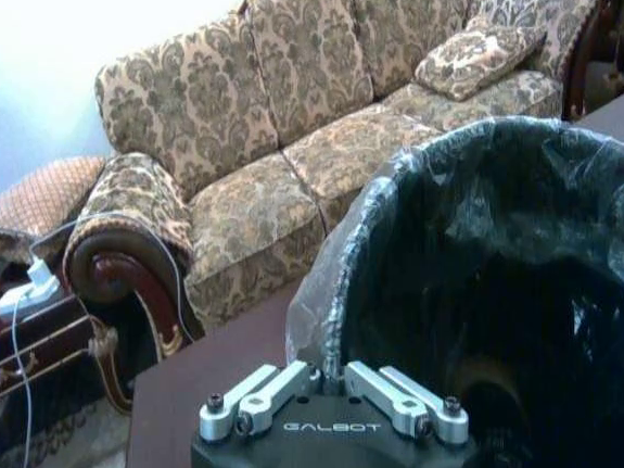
- Would pixel column 513, row 371 be farther from the viewpoint than pixel column 256, row 176?
[1] Yes
[2] No
- 2
- At what distance from the camera does pixel column 456, row 8 appear?
[1] 265cm
[2] 187cm
[3] 131cm
[4] 93cm
- 2
- Tell me the distance from the viewpoint to pixel column 8, row 362.
[1] 248cm
[2] 499cm
[3] 123cm
[4] 61cm
- 3
- For pixel column 153, row 127 and pixel column 591, row 272, which is farther from the camera?
[1] pixel column 153, row 127
[2] pixel column 591, row 272
- 1
- Measure how far pixel column 456, row 8 and pixel column 8, row 362 are from each other.
[1] 389cm
[2] 232cm
[3] 138cm
- 2
- Report the depth value at pixel column 472, row 59.
[1] 240cm
[2] 156cm
- 2
